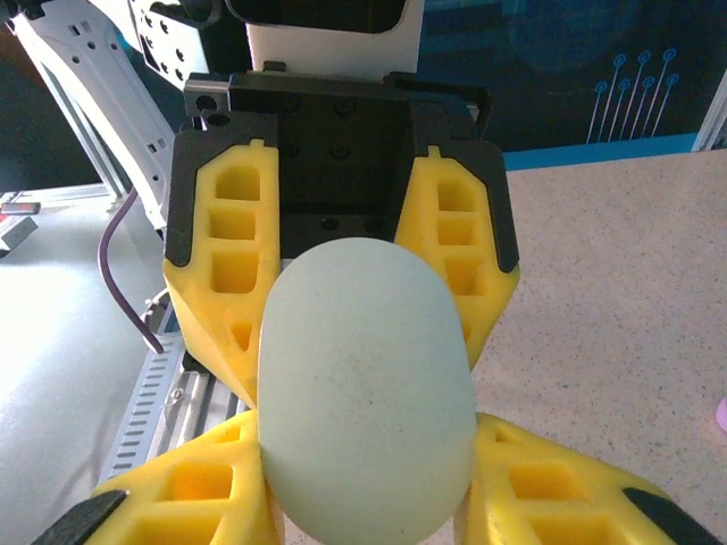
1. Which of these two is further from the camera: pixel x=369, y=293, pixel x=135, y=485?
Of pixel x=369, y=293 and pixel x=135, y=485, the one sitting further away is pixel x=369, y=293.
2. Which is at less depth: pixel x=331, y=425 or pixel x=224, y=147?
When pixel x=331, y=425 and pixel x=224, y=147 are compared by distance to the camera, the closer is pixel x=331, y=425.
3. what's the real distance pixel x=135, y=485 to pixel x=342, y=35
Pixel x=135, y=485 and pixel x=342, y=35 are 4.9 inches apart.
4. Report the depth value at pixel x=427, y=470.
The camera depth at pixel x=427, y=470 is 3.0 inches.
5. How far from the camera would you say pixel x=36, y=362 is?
Judging by eye, pixel x=36, y=362 is 20.6 inches from the camera.
